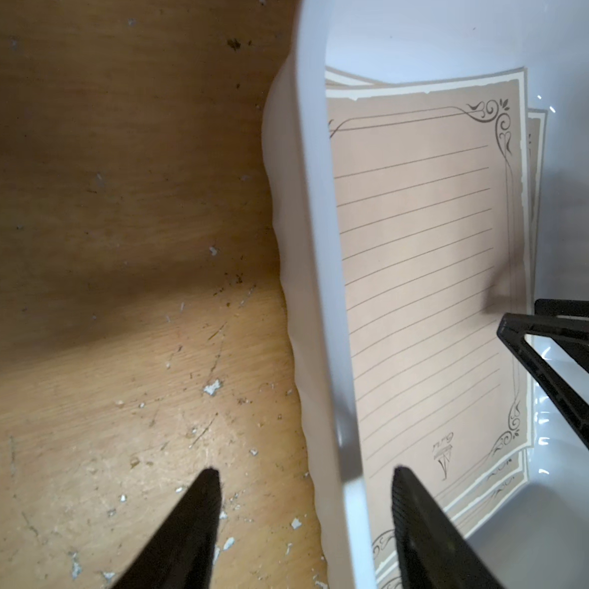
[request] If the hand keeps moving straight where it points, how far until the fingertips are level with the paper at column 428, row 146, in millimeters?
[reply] Counting only the direction the gripper points, the paper at column 428, row 146 is ahead of the jaw tips by 130 mm.
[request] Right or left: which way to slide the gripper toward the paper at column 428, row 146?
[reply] The side of the gripper that the paper at column 428, row 146 is on is the right.
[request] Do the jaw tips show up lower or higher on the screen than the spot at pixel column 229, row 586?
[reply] In the photo, the jaw tips appear higher than the spot at pixel column 229, row 586.
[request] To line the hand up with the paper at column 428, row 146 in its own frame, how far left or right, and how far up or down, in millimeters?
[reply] The alignment correction needed for the paper at column 428, row 146 in gripper coordinates is 69 mm right and 73 mm up.
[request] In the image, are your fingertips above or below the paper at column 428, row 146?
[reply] The fingertips appear below the paper at column 428, row 146 in the image.
